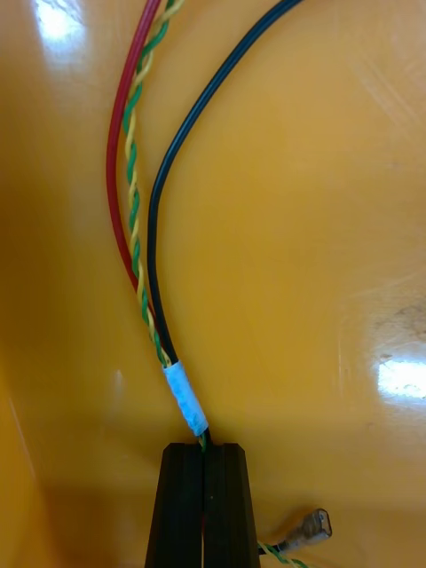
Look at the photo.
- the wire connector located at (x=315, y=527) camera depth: 10.3 cm
